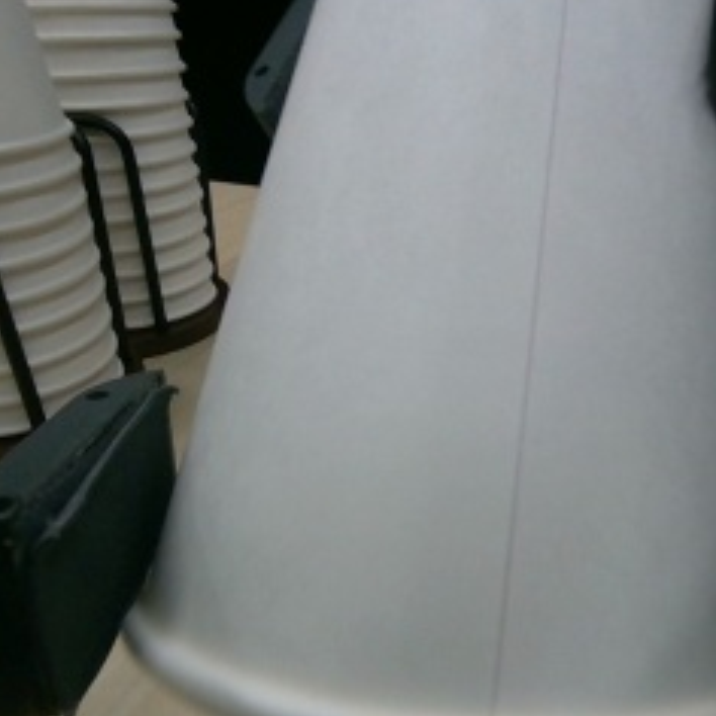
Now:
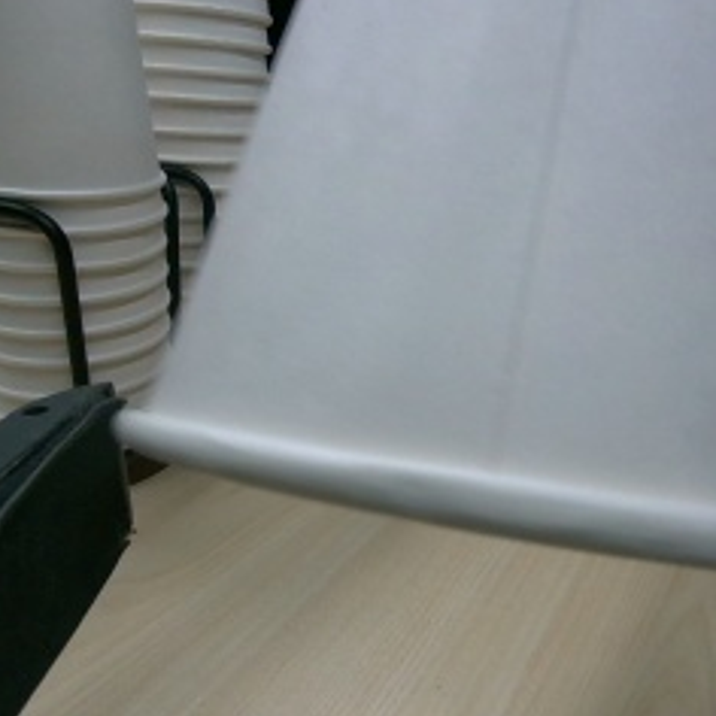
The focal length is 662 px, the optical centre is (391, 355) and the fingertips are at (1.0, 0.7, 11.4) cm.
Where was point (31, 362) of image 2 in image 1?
out of view
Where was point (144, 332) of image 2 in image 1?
[74, 293]
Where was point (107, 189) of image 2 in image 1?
[8, 144]
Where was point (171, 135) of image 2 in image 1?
[72, 80]
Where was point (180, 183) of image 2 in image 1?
[92, 132]
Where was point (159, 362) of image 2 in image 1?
[96, 324]
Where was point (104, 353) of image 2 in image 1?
[33, 320]
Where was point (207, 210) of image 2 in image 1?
[127, 159]
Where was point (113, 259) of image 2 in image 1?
[27, 219]
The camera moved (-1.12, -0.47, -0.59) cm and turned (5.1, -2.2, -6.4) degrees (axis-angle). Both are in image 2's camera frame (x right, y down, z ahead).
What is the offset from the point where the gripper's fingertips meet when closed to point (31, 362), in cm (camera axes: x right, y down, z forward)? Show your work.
In image 1: out of view, so can't triangulate
Estimated depth ≈ 26.1 cm
Right of the camera = (x - centre x) · depth / focal length = (31 - 391) · 26.1 / 662 = -14.2 cm
Down from the camera = (y - centre y) · depth / focal length = (362 - 355) · 26.1 / 662 = 0.3 cm
Offset = (right, down, depth) - fingertips = (-14.2, 0.3, 26.1) - (1.0, 0.7, 11.4) = (-15.2, -0.4, 14.7) cm
Between the fingers? no
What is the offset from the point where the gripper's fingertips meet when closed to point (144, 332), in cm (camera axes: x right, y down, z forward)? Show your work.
In image 1: (74, 293)
Lens distortion: small
Corrected for the turn = (74, 293) rotated by (-5.1, 2.2, 6.4) degrees = (112, 320)
Shift in x = 112 - 144 = -32 px
Pixels from centre = 112 - 391 = -279 px
Depth = (focal length · move right - pixels from centre · move ahead) / shift = (662 · (-1.12) - (-279) · (-0.59)) / (-32) = (-741.44 - 164.61) / (-32) = -906.05 / (-32) = 28.3 cm
Right of the camera = (x - centre x) · depth / focal length = (144 - 391) · 28.3 / 662 = -10.6 cm
Down from the camera = (y - centre y) · depth / focal length = (332 - 355) · 28.3 / 662 = -1.0 cm
Offset = (right, down, depth) - fingertips = (-10.6, -1.0, 28.3) - (1.0, 0.7, 11.4) = (-11.6, -1.7, 16.9) cm
Between the fingers? no
